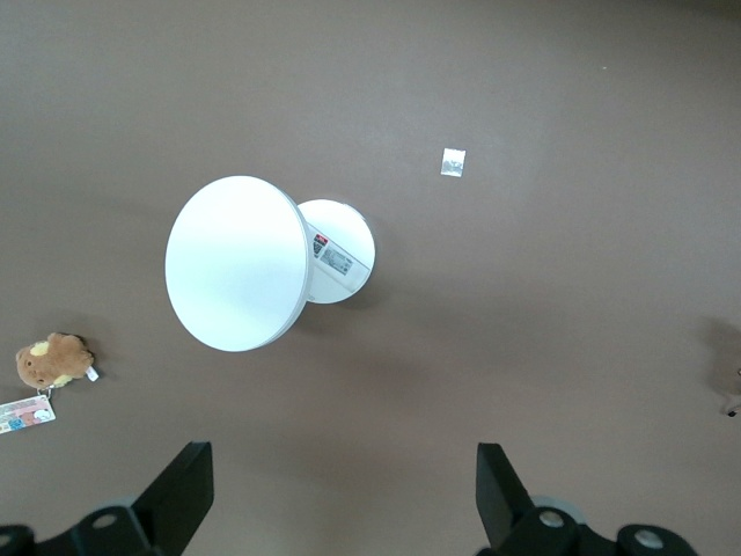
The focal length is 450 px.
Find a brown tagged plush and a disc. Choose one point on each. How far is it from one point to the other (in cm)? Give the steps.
Brown tagged plush: at (52, 360), depth ≈ 54.3 cm
Disc: at (237, 262), depth ≈ 28.9 cm
Offset in the image plane ≈ 32.3 cm
Depth offset = 54.3 - 28.9 = 25.4 cm
Distance = sqrt(offset in the image plane^2 + depth offset^2) = sqrt(32.3^2 + 25.4^2) = 41.1 cm
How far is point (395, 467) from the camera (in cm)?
58.8
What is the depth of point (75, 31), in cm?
50.1
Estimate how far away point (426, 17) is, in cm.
48.8
